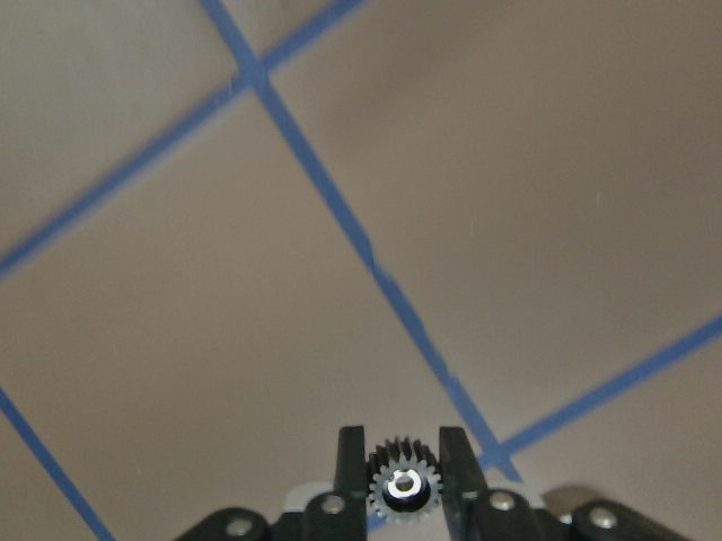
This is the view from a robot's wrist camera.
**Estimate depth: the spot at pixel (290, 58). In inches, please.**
about 10.7 in

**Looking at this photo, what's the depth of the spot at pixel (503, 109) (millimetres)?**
about 265 mm

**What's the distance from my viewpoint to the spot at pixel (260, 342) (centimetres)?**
about 30.0 cm

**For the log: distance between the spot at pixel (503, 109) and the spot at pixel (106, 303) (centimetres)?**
about 24.6 cm

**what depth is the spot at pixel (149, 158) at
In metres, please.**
about 0.288 m

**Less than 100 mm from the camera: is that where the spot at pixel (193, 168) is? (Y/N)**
N

